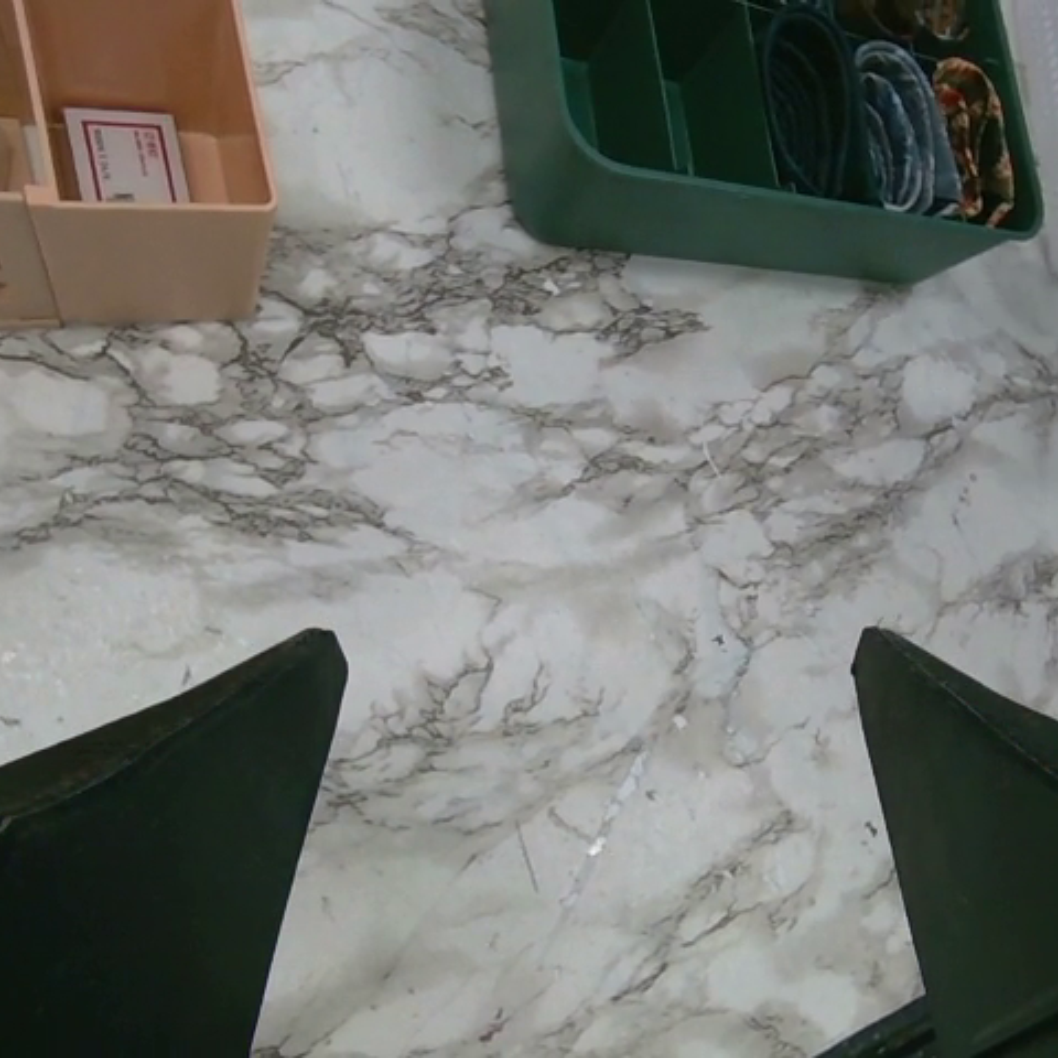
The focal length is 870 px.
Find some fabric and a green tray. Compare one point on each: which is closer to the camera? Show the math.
Fabric: pixel (970, 104), depth ≈ 50.8 cm
Green tray: pixel (638, 148), depth ≈ 41.9 cm
Comparison: 41.9 < 50.8
Closer to the camera: green tray
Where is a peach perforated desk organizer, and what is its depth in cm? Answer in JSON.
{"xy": [20, 254], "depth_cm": 27.3}
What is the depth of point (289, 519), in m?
0.352
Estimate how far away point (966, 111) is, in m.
0.508
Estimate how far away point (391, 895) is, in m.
0.345
